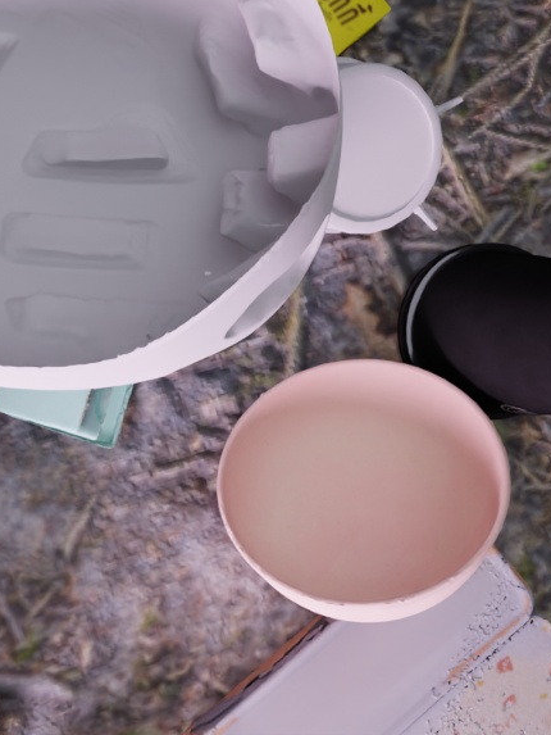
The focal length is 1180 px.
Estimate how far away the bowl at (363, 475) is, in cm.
64.8
